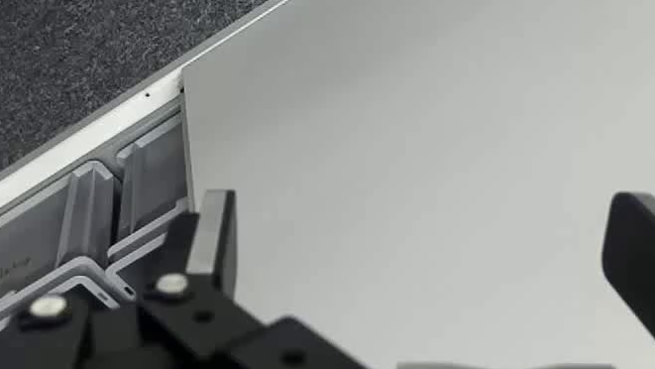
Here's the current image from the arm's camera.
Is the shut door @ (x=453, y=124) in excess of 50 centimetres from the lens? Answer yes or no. yes
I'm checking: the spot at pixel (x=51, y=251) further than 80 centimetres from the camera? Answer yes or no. yes
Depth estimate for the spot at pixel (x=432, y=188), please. It's about 67.4 centimetres away.
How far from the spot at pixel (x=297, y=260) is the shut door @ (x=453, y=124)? Somewhere around 21.7 centimetres.
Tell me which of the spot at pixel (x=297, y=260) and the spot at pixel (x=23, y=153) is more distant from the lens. The spot at pixel (x=23, y=153), it's more distant.
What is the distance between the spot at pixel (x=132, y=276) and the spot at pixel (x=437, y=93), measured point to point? Straight line: 53.7 centimetres.
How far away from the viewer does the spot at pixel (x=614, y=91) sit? That's 64.7 centimetres.
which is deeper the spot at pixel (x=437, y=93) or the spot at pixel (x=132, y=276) The spot at pixel (x=132, y=276) is further.
